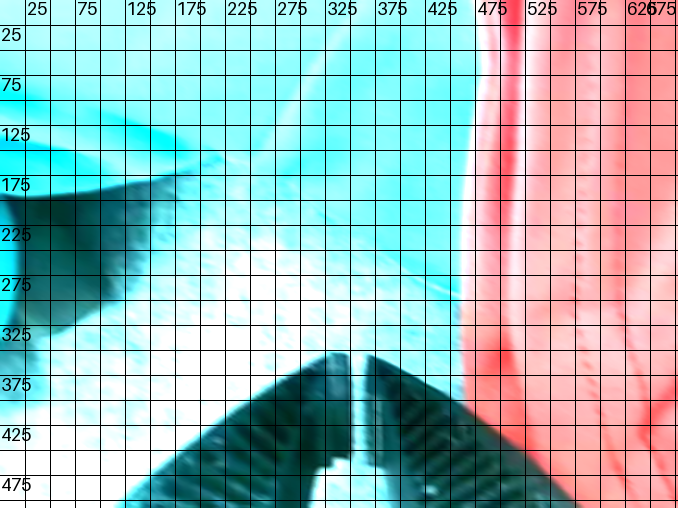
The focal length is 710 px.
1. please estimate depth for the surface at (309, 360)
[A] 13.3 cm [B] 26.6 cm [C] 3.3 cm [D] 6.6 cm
A
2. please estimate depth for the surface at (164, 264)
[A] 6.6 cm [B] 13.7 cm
B
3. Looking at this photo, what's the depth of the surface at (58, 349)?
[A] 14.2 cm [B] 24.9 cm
A
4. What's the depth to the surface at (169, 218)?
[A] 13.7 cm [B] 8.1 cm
A
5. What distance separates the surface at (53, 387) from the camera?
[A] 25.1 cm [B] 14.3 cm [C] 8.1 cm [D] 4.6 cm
B
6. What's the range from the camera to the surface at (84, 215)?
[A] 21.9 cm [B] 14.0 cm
B
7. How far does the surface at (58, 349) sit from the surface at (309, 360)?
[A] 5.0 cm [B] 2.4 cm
A
